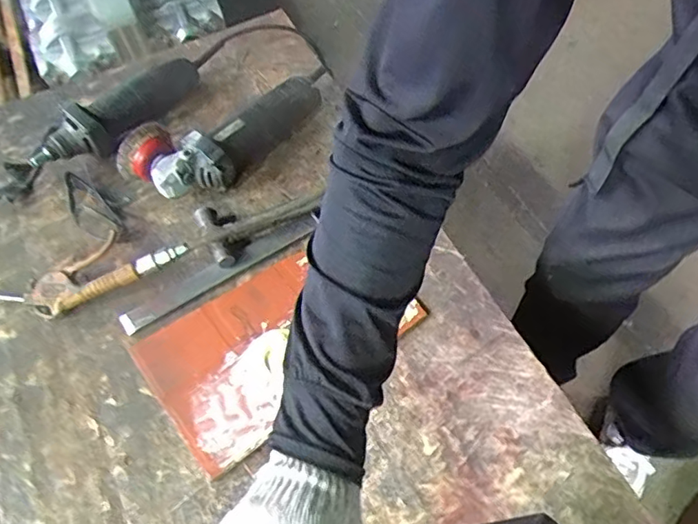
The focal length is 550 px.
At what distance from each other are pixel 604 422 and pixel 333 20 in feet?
4.086

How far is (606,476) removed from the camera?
21.93 inches

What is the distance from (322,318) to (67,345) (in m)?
0.448

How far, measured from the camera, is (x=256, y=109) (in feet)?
2.398

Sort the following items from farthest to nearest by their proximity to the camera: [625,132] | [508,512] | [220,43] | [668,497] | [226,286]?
[668,497], [220,43], [226,286], [625,132], [508,512]

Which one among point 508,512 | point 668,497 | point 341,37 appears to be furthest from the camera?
point 341,37

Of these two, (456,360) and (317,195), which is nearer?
(456,360)

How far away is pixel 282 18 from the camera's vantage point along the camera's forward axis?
3.019 feet

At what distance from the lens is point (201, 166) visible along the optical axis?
2.293 feet

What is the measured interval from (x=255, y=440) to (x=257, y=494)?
0.279 metres

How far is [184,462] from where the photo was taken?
0.572 meters

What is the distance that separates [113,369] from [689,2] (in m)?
0.708

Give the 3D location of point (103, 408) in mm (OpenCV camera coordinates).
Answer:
(-273, 162, 609)

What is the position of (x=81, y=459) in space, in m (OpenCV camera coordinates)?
(-0.282, 0.208, 0.579)

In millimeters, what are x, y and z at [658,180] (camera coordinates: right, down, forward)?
(349, -91, 619)

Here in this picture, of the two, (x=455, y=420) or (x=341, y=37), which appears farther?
(x=341, y=37)

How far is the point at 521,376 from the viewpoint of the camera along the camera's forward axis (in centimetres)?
61.1

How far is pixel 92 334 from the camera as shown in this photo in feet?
2.151

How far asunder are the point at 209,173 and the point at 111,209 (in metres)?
0.159

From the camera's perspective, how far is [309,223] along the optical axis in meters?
0.720

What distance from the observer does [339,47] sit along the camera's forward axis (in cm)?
154.5

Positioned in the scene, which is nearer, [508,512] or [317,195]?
[508,512]

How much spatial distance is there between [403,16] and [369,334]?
18.6cm
